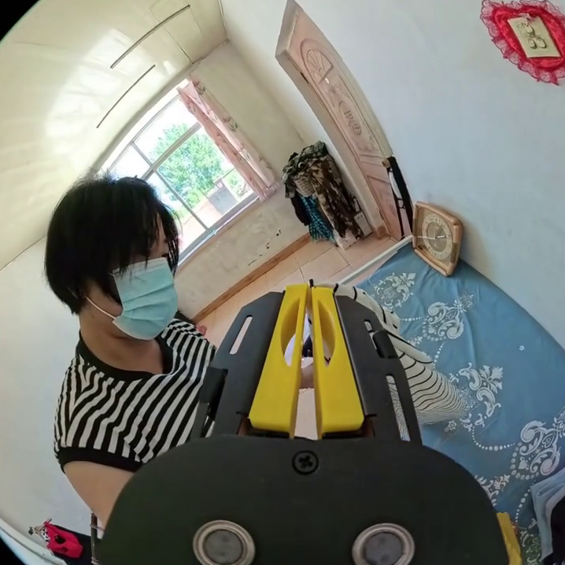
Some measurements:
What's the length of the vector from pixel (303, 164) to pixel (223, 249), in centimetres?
Roughly 187.1 centimetres in a straight line.
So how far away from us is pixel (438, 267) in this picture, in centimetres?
I'd estimate 106.3 centimetres.
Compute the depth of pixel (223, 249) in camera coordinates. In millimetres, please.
It's about 3543 millimetres away.
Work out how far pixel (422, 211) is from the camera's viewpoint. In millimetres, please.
Approximately 1061 millimetres.
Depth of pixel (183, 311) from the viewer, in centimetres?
Depth: 410.9 centimetres.
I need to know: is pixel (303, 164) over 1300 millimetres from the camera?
yes
